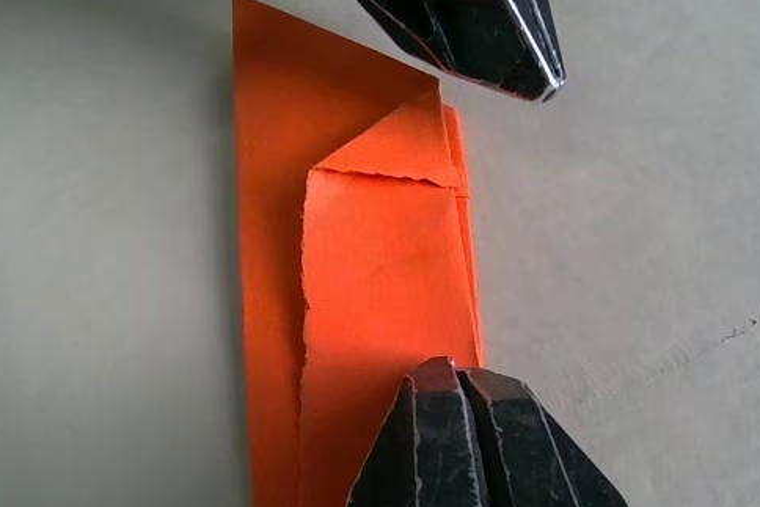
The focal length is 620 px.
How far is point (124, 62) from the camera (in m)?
0.15
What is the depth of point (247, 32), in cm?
14.5
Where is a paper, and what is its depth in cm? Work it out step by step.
Pixel: (357, 248)
Endpoints: (243, 317), (475, 306)
Apparent size = √((475 - 243)² + (317 - 306)²) = 232 px
Physical size ≈ 4.4 cm
Distance from the camera = focal length · physical size / apparent size = 620 · 4.4 / 232 = 11.8 cm
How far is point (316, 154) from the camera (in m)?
0.13
